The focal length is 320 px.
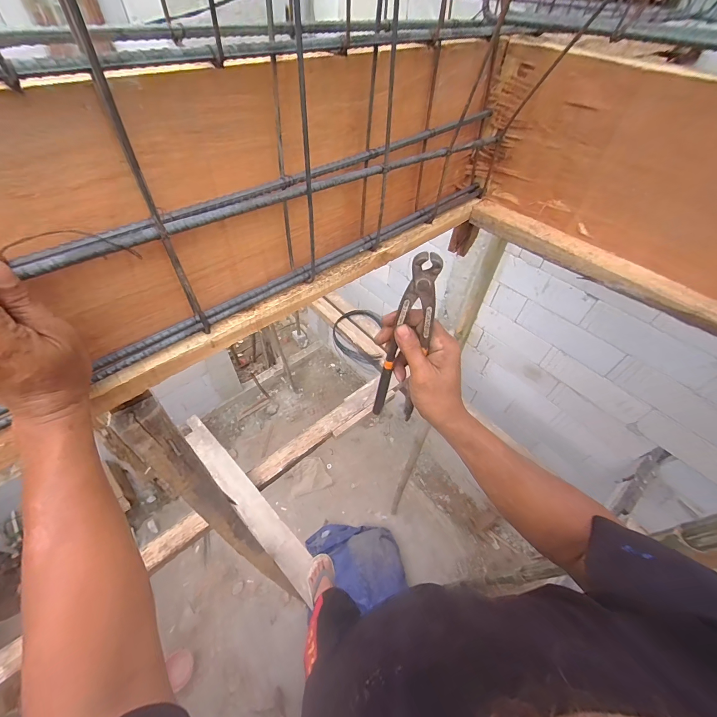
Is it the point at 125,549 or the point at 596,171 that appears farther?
the point at 596,171

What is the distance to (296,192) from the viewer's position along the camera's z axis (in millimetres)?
387

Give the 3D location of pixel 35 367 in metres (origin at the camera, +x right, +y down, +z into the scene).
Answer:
(-0.250, 0.007, 0.250)

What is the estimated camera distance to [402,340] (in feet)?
1.157

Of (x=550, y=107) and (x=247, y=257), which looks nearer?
(x=247, y=257)

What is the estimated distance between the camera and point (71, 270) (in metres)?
0.326

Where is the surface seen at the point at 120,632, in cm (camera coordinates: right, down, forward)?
(-19.1, 21.9, 25.9)

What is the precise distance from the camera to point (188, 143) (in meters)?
0.327

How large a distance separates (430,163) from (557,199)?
26.2 cm

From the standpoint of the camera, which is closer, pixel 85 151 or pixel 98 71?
pixel 98 71

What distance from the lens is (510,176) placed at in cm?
65.9

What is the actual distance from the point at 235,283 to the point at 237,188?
12.8cm

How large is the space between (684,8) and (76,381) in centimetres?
187.6

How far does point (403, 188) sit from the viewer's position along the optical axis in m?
0.580

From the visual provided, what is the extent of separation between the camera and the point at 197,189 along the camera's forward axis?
14.01 inches

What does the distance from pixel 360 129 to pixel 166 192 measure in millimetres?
284

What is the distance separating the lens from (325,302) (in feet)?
7.844

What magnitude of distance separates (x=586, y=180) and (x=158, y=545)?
1.841 metres

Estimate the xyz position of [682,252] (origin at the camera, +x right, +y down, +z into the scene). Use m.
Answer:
(0.594, -0.194, 0.592)

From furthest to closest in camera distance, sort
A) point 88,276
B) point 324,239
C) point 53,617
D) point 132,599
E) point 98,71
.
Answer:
point 324,239 → point 88,276 → point 132,599 → point 53,617 → point 98,71

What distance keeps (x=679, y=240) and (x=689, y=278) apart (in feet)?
0.303

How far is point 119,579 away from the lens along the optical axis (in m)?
0.275

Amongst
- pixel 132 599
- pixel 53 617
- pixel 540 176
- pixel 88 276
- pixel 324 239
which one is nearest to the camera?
pixel 53 617
